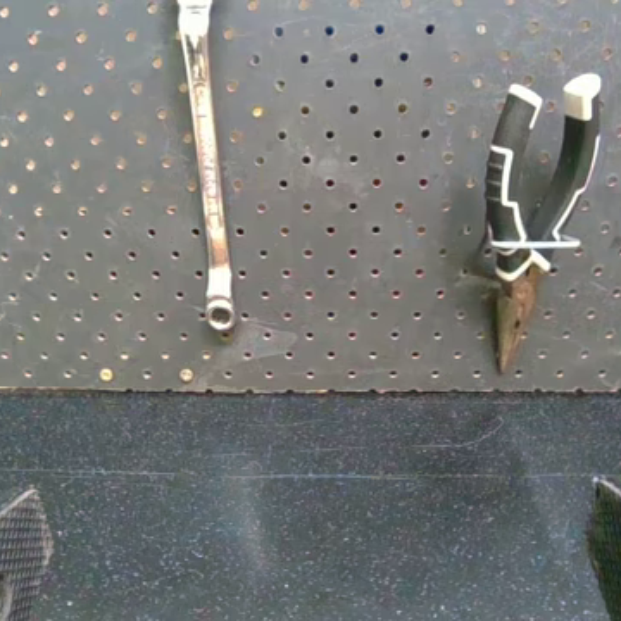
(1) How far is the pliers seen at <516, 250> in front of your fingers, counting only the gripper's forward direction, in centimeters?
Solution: 21.1cm forward.
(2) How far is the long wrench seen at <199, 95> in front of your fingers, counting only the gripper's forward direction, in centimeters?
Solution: 23.6cm forward.
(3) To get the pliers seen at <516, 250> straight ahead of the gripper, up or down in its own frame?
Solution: It's down.
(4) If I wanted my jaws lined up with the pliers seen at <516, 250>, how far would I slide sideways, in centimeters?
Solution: My estimate is 9.7cm right.
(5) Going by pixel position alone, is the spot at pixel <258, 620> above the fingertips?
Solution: No.
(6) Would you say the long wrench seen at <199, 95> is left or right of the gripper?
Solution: Left for the long wrench seen at <199, 95>.
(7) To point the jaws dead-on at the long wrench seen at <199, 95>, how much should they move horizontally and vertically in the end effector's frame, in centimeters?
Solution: You'd move 7.0cm left and 4.5cm up.
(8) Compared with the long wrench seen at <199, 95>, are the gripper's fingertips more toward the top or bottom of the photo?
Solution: The gripper's fingertips are nearer the bottom of the photo than the long wrench seen at <199, 95>.
